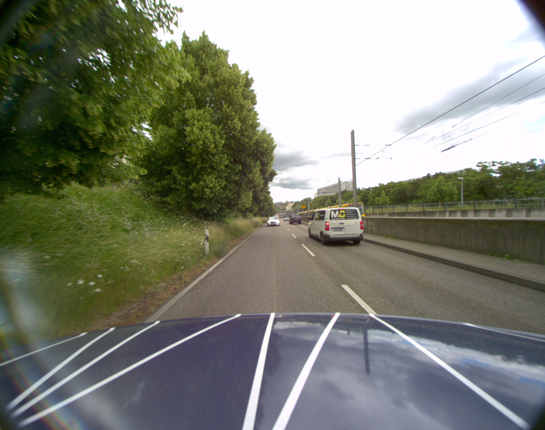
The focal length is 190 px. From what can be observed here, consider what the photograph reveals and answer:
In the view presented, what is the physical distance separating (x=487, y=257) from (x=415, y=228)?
8.92 feet

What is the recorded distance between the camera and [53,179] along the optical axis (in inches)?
136

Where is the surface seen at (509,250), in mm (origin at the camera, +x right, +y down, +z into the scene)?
(6099, 915, 4910)

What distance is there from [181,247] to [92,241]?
232 cm

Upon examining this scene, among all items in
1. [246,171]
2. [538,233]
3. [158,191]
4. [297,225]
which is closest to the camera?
[538,233]

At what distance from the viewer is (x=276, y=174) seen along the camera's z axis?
29.1 m

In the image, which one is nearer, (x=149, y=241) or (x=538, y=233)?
(x=538, y=233)

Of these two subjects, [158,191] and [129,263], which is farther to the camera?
[158,191]

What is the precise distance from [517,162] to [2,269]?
73.9 m

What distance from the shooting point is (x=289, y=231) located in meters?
19.3

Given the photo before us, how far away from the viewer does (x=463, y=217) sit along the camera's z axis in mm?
16016

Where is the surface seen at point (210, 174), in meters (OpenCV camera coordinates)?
(-3.46, -2.26, 10.75)

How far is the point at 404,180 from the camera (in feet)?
210

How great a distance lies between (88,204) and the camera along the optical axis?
740cm

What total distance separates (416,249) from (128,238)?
10611 millimetres

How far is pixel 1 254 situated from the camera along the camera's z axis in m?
3.84

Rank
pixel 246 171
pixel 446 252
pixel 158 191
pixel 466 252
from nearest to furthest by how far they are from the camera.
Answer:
pixel 466 252, pixel 446 252, pixel 158 191, pixel 246 171

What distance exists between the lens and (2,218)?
4470mm

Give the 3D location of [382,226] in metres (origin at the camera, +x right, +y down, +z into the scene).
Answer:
(6.05, 0.65, 10.54)

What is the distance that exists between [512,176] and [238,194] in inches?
2207

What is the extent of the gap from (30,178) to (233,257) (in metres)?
5.94

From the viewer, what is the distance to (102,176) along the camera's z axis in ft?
12.6

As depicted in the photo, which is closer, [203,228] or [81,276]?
[81,276]
